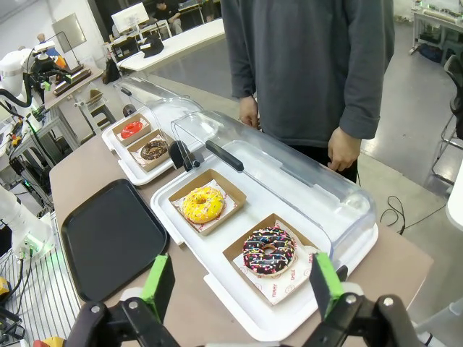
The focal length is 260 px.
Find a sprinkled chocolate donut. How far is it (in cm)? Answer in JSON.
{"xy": [275, 238], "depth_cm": 45.1}
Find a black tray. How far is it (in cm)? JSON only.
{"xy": [113, 235], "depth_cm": 60.2}
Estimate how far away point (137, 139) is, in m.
0.88
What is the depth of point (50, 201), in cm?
206.7
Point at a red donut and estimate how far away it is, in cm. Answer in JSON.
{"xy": [132, 128], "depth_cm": 88.9}
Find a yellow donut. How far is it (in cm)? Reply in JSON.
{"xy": [203, 204], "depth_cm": 55.4}
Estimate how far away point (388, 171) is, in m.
1.45
